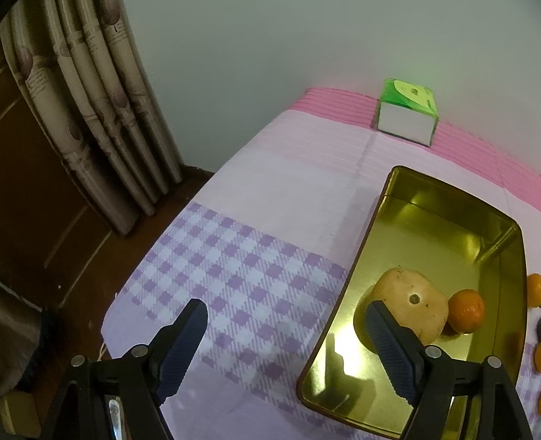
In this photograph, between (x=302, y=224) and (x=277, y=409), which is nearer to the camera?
(x=277, y=409)

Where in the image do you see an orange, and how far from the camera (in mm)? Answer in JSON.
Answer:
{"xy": [467, 311], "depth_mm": 133}

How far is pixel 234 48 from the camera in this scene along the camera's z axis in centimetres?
47.8

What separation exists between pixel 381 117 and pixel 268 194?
8.78 inches

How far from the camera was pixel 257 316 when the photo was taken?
0.631ft

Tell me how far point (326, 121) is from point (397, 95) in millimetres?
128

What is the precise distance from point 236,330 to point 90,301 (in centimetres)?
101.6

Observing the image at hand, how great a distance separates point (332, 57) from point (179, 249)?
45.3 centimetres

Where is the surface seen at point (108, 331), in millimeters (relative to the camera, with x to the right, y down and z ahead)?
(-177, 114, 192)

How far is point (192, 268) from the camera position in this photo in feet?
0.750

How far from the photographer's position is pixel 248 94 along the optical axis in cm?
58.2

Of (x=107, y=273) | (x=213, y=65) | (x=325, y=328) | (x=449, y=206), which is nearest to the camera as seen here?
(x=325, y=328)

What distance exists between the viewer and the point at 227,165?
31.9 cm

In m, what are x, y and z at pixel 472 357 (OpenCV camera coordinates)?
(0.185, 0.123, 0.131)

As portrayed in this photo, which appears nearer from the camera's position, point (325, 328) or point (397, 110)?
point (325, 328)

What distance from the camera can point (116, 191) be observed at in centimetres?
81.4

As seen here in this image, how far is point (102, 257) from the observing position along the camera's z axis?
3.009 feet

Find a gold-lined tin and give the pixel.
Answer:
[378, 216]

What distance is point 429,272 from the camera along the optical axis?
0.191 meters

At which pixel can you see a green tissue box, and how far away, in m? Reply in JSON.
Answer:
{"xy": [409, 111], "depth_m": 0.286}

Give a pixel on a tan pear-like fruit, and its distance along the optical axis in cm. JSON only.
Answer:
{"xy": [412, 305], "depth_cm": 13.6}
